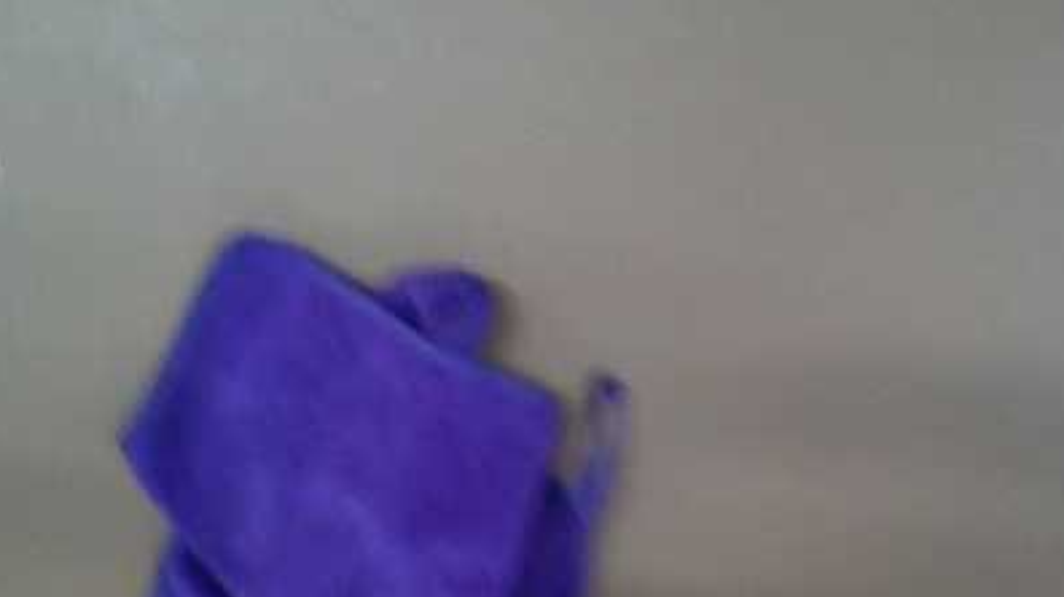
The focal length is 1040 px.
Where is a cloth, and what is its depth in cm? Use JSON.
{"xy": [369, 582], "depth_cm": 35.2}
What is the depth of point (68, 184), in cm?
34.2
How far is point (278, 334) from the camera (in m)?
0.343
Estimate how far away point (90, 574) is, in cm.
37.7
